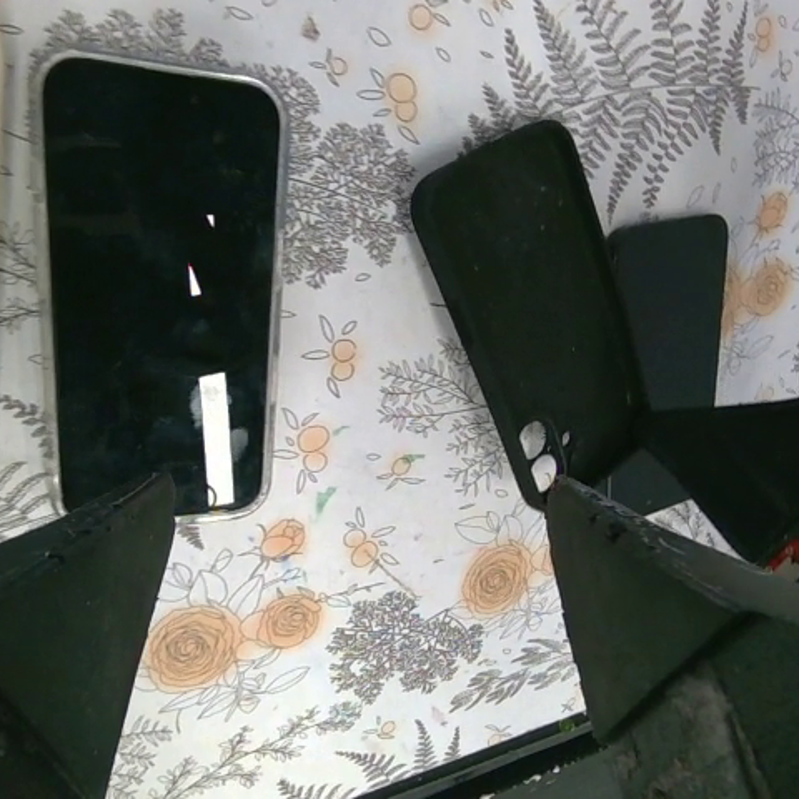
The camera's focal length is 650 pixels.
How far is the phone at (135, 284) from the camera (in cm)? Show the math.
Actual size: about 6.8 cm
Opposite edges: (50, 281), (271, 291)
Size in the image = sqrt((271 - 50)^2 + (291 - 281)^2) = 221 px
Distance from the camera = focal length * actual size / size in the image = 650 * 6.8 / 221 = 20.0 cm
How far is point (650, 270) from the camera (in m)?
0.29
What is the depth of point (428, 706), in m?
0.33
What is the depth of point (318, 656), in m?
0.29
